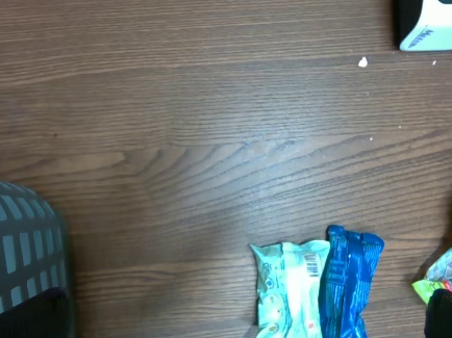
- In this picture, the blue packet at (356, 249) is left of the gripper or right?
Options: left | right
- right
- Distance from the jaw tips to the blue packet at (356, 249) along the approach axis?
Options: 49.0 cm | 22.5 cm
- 22.5 cm
